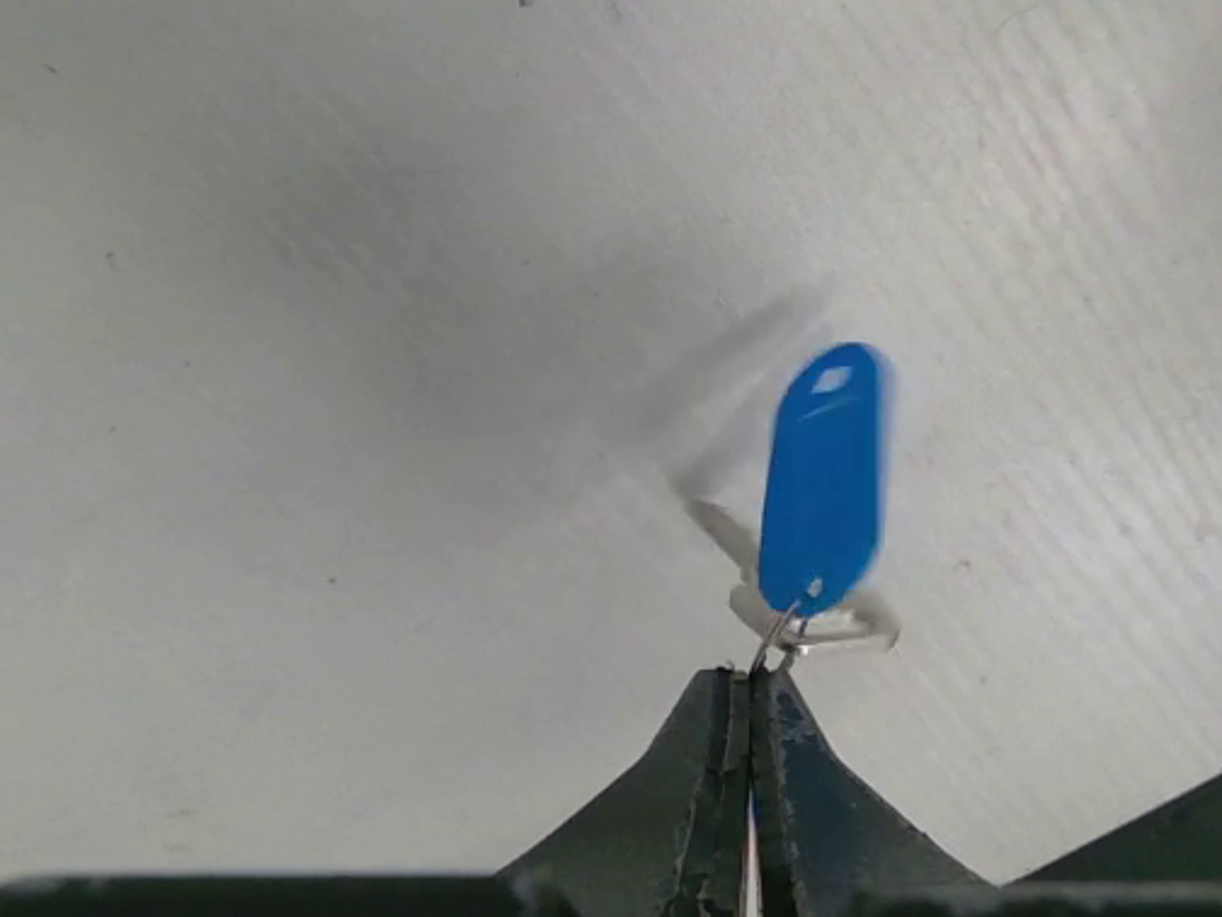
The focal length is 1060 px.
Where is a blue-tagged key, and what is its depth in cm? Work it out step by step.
Location: (823, 488)
Edge pixels: (769, 474), (882, 486)
Span in the image = √((882 - 769)² + (486 - 474)²) = 114 px
True span ≈ 1.8 cm
Distance from the camera = focal length · true span / span in the image = 1060 · 1.8 / 114 = 16.7 cm
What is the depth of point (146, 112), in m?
0.153
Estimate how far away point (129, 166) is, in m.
0.157
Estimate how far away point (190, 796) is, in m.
0.227
